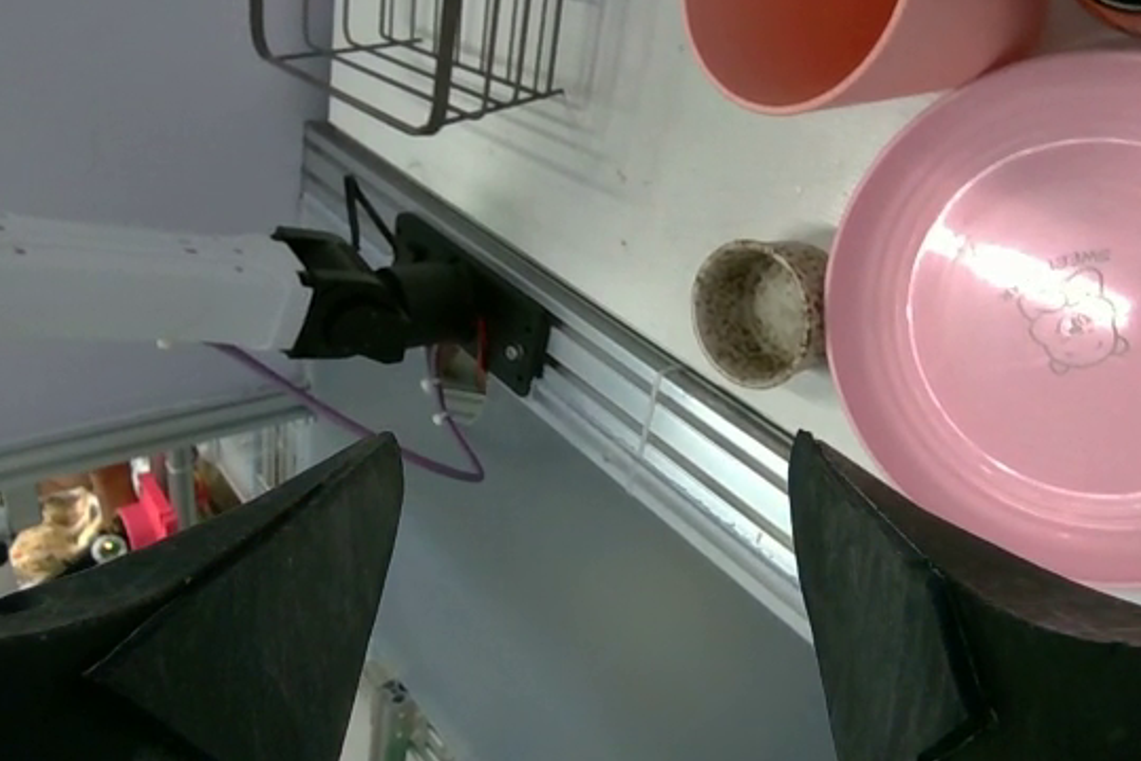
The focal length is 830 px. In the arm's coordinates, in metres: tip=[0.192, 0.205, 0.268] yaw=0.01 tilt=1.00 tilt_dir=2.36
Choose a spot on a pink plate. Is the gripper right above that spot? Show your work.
Pink plate: at (1053, 286)
Spot straight below the gripper: (1106, 294)
Gap right in the image ≈ -0.020 m
Gap up in the image ≈ 0.001 m
Image right, in the arm's axes = (cos(yaw), sin(yaw)) = (cos(0.01), sin(0.01)) = (1.000, 0.010)
Image up, in the arm's axes = (-sin(yaw), cos(yaw)) = (-0.010, 1.000)
Move = gap right × image right + gap up × image up = -0.020 × (1.000, 0.010) + 0.001 × (-0.010, 1.000) = (-0.020, 0.001) m
Goal = tip + move = (0.192, 0.205) + (-0.020, 0.001) = (0.172, 0.206) m
Length of the move = √((-0.020)² + 0.001²) = 0.02002 m
Lined up (within 0.02 m)? 0.02002 ≥ 0.02, so no
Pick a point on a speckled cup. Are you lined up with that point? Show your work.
Speckled cup: at (757, 290)
Spot straight below the gripper: (1106, 294)
Gap right in the image ≈ -0.163 m
Gap up in the image ≈ -0.017 m
Image right, in the arm's axes = (cos(yaw), sin(yaw)) = (cos(0.01), sin(0.01)) = (1.000, 0.010)
Image up, in the arm's axes = (-sin(yaw), cos(yaw)) = (-0.010, 1.000)
Move = gap right × image right + gap up × image up = -0.163 × (1.000, 0.010) + (-0.017) × (-0.010, 1.000) = (-0.163, -0.019) m
Goal = tip + move = (0.192, 0.205) + (-0.163, -0.019) = (0.029, 0.186) m
Length of the move = √((-0.163)² + (-0.019)²) = 0.164 m
Lined up (within 0.02 m)? 0.164 ≥ 0.02, so no
